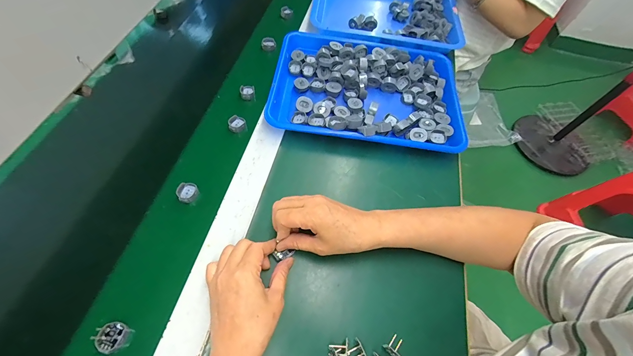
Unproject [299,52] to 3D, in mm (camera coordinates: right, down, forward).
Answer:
(-33, -242, 531)

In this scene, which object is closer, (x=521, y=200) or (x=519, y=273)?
(x=519, y=273)

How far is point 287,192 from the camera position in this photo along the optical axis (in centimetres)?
40.3

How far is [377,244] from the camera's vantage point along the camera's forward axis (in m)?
0.324

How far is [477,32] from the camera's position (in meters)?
0.722

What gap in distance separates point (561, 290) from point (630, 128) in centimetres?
193.2

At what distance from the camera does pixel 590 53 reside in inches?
70.93

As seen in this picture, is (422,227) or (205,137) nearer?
(422,227)

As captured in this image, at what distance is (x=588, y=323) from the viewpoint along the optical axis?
0.726 feet

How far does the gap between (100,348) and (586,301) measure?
475 mm

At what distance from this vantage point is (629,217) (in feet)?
3.989

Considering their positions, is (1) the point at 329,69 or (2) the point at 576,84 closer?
(1) the point at 329,69

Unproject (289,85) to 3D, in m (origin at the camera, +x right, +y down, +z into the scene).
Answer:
(-0.050, -0.171, 0.508)

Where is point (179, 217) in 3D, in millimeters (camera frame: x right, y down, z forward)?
(-195, 56, 391)

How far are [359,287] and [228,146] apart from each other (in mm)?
295

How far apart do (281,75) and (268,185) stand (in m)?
0.219

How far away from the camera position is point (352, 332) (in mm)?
325

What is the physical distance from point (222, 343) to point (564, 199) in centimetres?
140.7

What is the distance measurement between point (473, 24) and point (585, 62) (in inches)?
70.15

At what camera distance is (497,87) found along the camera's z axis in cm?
171.8

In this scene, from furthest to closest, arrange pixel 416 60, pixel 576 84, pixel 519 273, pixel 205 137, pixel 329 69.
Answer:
pixel 576 84, pixel 416 60, pixel 329 69, pixel 205 137, pixel 519 273

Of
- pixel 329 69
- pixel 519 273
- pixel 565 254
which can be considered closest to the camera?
pixel 565 254

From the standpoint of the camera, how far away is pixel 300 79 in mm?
495
